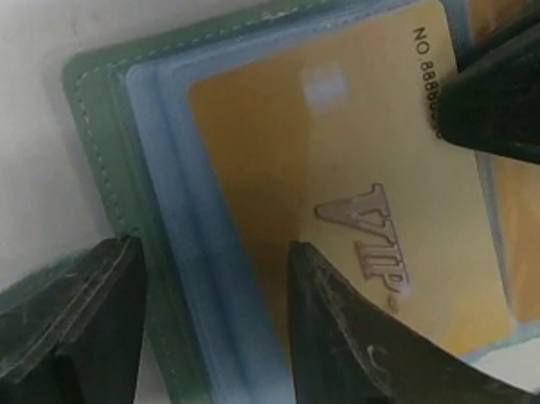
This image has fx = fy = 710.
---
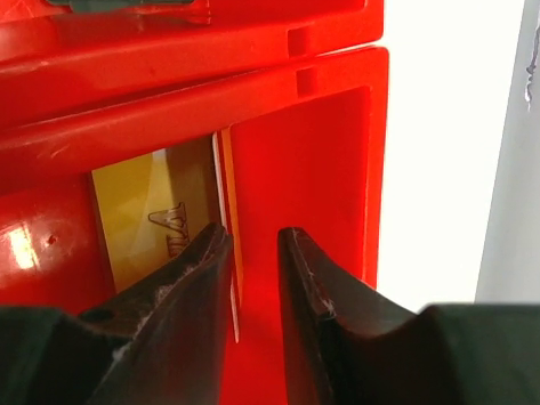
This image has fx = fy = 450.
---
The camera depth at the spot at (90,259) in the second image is 0.17 m.
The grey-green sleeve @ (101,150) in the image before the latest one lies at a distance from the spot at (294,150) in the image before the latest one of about 0.04 m.
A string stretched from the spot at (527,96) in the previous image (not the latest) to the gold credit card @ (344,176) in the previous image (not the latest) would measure 0.04 m.
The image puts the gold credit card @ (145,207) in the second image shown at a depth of 0.17 m.
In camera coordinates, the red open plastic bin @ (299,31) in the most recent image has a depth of 0.11 m.
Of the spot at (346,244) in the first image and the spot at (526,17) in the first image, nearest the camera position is the spot at (526,17) in the first image.
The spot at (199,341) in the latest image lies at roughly 0.08 m from the camera.
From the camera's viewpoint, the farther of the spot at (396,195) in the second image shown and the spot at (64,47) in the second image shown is the spot at (396,195) in the second image shown.
